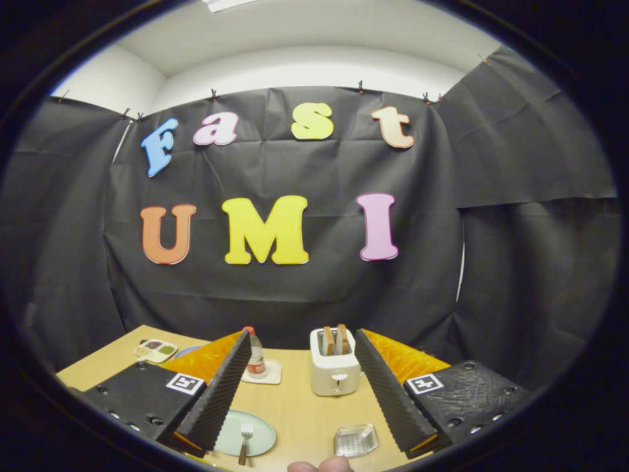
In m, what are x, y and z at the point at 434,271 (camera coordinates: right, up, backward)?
(0.527, -0.175, -0.804)

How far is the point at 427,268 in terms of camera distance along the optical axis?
31.95 inches

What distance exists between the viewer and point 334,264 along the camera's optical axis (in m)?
0.831

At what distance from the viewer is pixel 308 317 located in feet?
2.666

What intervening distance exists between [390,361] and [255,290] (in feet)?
2.602

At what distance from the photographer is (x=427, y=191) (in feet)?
2.770

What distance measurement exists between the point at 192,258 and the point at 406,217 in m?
0.944

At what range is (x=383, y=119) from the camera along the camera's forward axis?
0.893 m

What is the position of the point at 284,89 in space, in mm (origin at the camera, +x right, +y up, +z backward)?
(-160, 948, -895)

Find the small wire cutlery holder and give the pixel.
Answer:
(356,440)

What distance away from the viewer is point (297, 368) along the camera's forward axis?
571mm

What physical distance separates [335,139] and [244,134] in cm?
43.4

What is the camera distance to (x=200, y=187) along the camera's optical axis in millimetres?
840

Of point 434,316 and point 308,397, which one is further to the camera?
point 434,316

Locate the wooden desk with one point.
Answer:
(301, 400)

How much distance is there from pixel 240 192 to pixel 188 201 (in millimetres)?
262

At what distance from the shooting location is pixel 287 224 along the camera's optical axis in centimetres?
84.5

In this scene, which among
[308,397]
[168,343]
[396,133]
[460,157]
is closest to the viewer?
[308,397]

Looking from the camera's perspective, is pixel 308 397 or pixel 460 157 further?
pixel 460 157

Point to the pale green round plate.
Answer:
[261, 426]
